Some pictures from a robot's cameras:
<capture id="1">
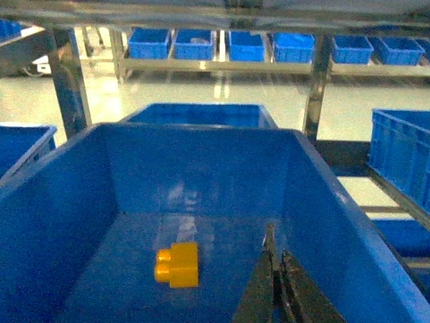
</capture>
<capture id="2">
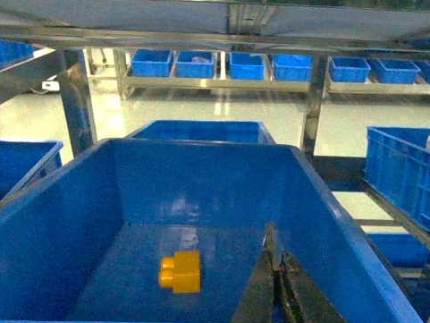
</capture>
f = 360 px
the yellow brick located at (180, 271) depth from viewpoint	20.0 inches
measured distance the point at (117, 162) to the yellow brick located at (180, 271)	10.5 inches
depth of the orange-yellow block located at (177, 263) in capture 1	19.0 inches
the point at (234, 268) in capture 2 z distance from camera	22.6 inches
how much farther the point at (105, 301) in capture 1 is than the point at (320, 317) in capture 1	15.5 inches
